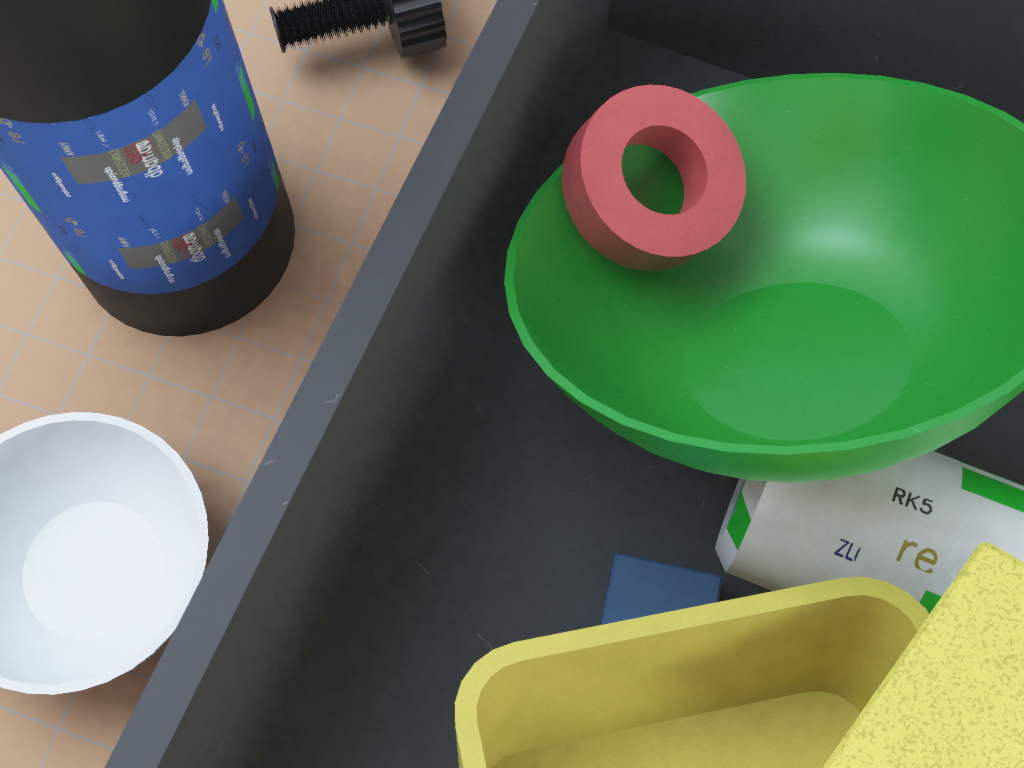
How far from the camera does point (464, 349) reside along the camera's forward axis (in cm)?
51.2

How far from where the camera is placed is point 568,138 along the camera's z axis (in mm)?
546

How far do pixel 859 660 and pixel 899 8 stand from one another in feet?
0.776

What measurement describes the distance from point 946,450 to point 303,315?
253mm

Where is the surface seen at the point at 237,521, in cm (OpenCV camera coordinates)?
(-7.7, 3.8, 36.7)

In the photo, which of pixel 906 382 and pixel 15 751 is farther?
pixel 15 751

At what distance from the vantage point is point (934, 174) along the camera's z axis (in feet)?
1.504

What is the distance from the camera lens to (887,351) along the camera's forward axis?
0.443m

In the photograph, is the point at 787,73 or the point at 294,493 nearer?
the point at 294,493

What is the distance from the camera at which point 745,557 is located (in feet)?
1.432

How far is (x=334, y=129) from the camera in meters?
0.551

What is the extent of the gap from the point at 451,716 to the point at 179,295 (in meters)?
0.182

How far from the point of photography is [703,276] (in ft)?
1.582

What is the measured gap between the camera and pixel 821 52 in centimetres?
52.3

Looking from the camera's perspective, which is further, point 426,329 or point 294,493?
point 426,329

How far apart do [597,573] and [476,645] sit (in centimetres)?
5.1

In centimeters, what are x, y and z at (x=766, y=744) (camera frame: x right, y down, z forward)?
(8.4, 11.9, 43.5)
